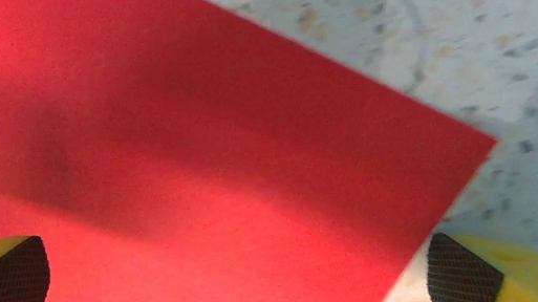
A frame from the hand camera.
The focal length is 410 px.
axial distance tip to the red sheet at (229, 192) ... 1 centimetre.
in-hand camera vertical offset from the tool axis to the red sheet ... 1 centimetre up.
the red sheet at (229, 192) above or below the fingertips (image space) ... Above.
